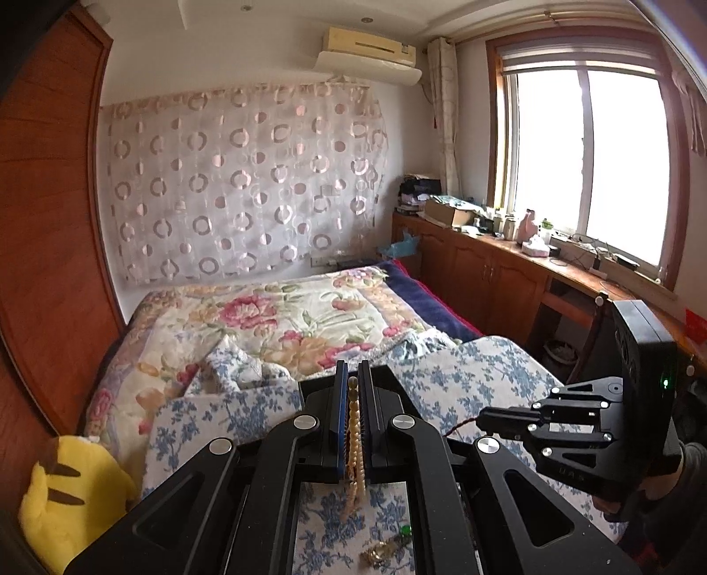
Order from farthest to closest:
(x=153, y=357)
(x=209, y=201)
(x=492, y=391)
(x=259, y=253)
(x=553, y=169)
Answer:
(x=259, y=253), (x=209, y=201), (x=553, y=169), (x=153, y=357), (x=492, y=391)

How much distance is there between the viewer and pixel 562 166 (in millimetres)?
1247

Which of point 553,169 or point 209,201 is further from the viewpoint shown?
point 209,201

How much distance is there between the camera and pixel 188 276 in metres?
1.842

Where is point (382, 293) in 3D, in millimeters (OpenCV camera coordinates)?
(146, -40, 1361)

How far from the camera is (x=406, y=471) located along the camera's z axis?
6.3cm

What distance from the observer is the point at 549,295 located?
1121 millimetres

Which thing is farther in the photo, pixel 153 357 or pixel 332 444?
pixel 153 357

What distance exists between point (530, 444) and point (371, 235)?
2266 millimetres

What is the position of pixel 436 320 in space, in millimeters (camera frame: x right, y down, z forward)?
(358, 86, 1131)

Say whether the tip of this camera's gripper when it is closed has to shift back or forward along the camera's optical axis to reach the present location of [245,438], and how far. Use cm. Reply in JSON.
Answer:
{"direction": "forward", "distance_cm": 17.8}

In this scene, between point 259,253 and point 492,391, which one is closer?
point 492,391

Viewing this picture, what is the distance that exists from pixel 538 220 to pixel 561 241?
19.4 cm

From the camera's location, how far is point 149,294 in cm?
115.6

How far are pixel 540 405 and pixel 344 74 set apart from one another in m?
2.399

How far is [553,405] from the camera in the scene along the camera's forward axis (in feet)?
0.526

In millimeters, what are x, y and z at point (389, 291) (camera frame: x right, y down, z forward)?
(185, -50, 1387)

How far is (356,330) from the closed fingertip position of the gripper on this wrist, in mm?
925

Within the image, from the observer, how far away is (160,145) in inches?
52.78

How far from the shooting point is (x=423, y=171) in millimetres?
2244

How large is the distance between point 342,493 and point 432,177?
2.369 metres

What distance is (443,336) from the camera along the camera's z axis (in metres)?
1.012

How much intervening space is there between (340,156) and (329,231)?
626 mm

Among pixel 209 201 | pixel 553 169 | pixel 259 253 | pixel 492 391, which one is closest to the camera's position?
pixel 492 391

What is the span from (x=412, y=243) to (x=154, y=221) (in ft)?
6.509

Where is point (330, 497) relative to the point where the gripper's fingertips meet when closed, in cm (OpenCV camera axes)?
(-2.4, 18.3, 11.4)

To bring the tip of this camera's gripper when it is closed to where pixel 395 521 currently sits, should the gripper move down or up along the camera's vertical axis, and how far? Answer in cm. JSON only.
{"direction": "down", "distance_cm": 19.9}
